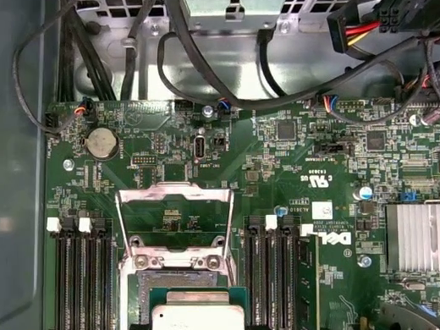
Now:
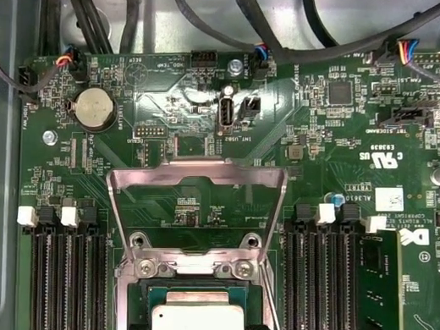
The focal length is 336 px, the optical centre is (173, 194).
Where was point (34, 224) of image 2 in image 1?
[58, 230]
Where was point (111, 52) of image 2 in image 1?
[114, 97]
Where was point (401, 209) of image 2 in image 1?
[331, 217]
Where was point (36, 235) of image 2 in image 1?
[59, 238]
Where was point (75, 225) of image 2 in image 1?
[89, 231]
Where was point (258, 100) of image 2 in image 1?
[223, 138]
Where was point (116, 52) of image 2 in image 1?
[118, 96]
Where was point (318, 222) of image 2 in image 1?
[266, 228]
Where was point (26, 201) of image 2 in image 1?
[51, 213]
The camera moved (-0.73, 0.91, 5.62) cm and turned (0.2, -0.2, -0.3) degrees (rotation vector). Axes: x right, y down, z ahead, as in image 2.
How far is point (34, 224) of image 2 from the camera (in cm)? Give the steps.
Match in image 1: (58, 230)
Lens distortion: small
Corrected for the turn = (58, 230) rotated by (-0.2, 0.2, 0.3) degrees = (59, 231)
Parallax in x = 59 − 34 = 25 px
Pixels from centre = 59 − 173 = -114 px
Depth = (focal length × move right − pixels from centre × move ahead) ÷ parallax = (336 × (-0.73) − (-114) × 5.62) ÷ 25 = (-245.28 − (-640.68)) ÷ 25 = 395.4 ÷ 25 = 15.8 cm
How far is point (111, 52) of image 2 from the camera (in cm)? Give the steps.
Match in image 1: (114, 97)
Lens distortion: small
Corrected for the turn = (114, 97) rotated by (-0.2, 0.2, 0.3) degrees = (116, 98)
Parallax in y = 98 − 52 = 46 px
Pixels from centre = 98 − 194 = -96 px
Depth = (focal length × move down − pixels from centre × move ahead) ÷ parallax = (336 × 0.91 − (-96) × 5.62) ÷ 46 = (305.76 − (-539.52)) ÷ 46 = 845.28 ÷ 46 = 18.4 cm
